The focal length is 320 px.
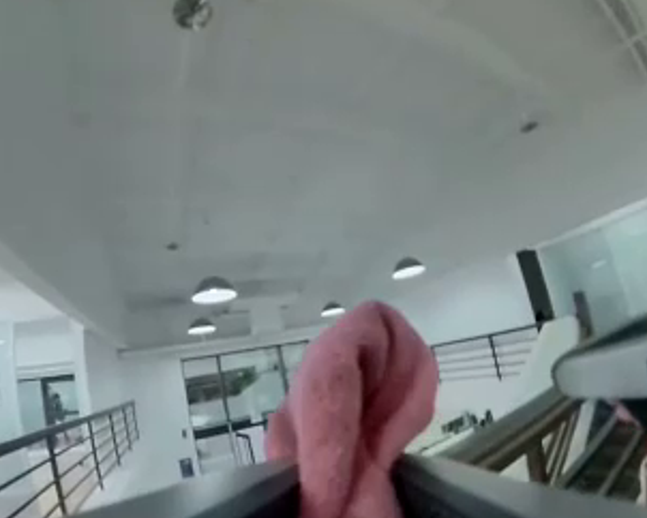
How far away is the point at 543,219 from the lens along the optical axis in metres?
4.068

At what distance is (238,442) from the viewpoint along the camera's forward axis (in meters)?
6.837

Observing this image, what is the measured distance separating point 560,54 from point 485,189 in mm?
2336

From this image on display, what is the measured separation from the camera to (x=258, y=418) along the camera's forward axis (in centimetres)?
727.8

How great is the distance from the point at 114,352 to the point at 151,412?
1.607 metres

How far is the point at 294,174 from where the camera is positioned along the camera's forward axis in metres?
4.161

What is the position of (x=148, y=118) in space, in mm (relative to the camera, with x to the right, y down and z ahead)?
(-1660, -1365, 2794)

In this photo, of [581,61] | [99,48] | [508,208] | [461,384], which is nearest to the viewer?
[99,48]

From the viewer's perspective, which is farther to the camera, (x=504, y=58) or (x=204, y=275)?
(x=204, y=275)

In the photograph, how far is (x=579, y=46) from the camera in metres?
2.453

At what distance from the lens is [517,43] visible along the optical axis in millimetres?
2502

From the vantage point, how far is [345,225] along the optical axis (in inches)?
227.19

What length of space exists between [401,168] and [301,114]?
1.783 meters

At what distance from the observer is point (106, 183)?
340.0 centimetres

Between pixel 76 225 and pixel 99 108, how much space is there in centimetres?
121.1

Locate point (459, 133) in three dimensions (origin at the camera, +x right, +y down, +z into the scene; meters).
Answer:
(1.712, -1.633, 3.821)

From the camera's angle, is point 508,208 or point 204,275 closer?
point 508,208

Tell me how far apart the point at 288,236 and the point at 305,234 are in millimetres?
312

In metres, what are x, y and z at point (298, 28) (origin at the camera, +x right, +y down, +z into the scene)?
(-0.207, -1.837, 2.304)

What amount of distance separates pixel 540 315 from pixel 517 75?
3693mm

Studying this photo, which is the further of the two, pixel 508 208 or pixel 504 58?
pixel 508 208

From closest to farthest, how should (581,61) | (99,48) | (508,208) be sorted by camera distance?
(99,48) → (581,61) → (508,208)

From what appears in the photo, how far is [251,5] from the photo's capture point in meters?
2.033
